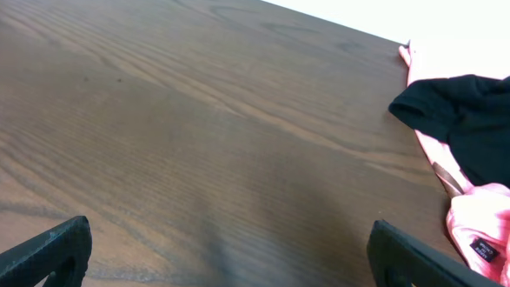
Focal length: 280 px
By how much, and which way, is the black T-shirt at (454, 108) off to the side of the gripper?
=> Right 273 millimeters.
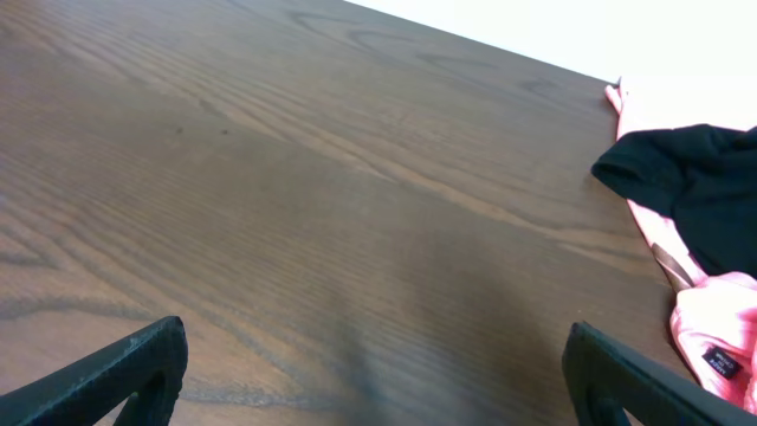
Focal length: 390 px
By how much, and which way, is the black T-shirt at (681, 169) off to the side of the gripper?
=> Right 273 millimeters.
